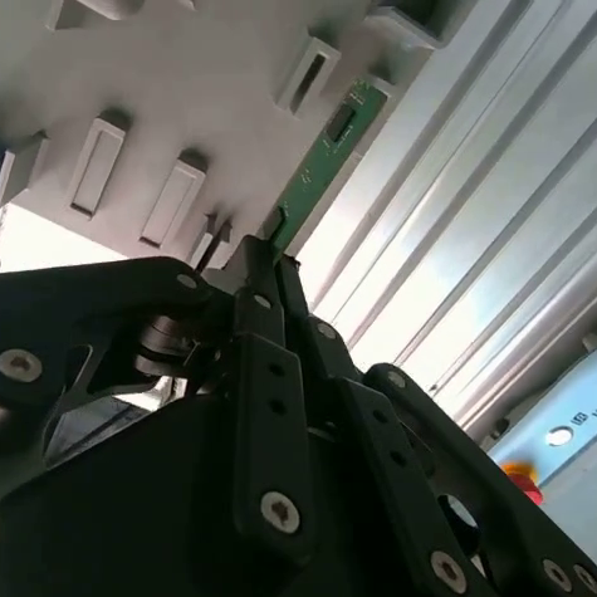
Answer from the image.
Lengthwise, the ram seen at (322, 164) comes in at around 5.6 cm.
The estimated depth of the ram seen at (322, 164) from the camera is 15.8 cm.
